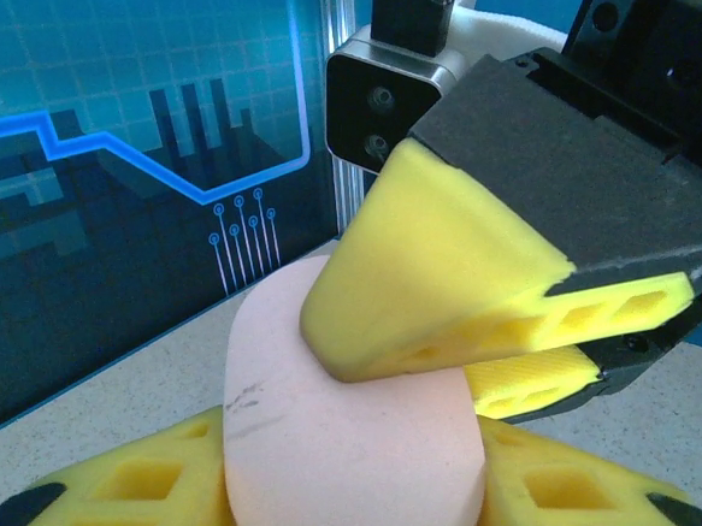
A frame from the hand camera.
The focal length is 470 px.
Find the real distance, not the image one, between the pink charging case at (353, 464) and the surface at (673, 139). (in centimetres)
8.5 cm
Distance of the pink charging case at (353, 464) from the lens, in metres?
0.064 m
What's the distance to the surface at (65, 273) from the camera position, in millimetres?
528 mm
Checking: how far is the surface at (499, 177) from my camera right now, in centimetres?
7.3 cm
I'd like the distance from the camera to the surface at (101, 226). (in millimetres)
546 mm
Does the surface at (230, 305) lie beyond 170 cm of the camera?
No
